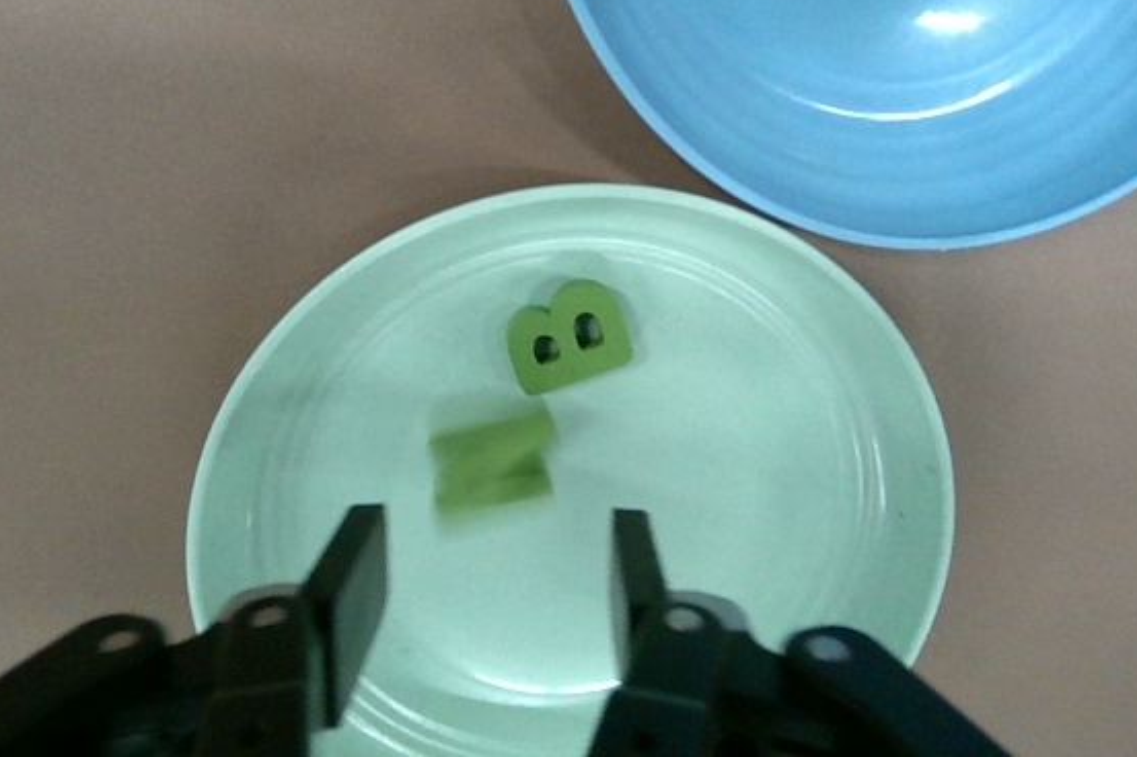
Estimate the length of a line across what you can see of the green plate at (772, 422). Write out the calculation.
True span ≈ 18.3 cm
Edges: (190, 573), (918, 366)
Apparent span = √((918 − 190)² + (573 − 366)²) = 757 px
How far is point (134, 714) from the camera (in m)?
0.10
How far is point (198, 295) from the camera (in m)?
0.20
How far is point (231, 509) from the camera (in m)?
0.19
